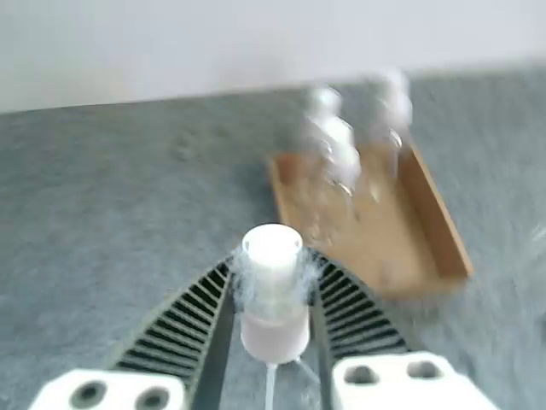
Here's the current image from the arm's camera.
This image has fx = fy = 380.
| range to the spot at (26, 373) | 0.321 metres |
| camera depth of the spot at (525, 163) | 0.433 metres |
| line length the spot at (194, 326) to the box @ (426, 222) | 0.332 metres |
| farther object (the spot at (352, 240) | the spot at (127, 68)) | The spot at (127, 68) |
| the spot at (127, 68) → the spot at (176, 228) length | 0.199 metres |
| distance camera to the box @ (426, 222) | 0.382 metres |
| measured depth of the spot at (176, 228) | 0.390 metres |
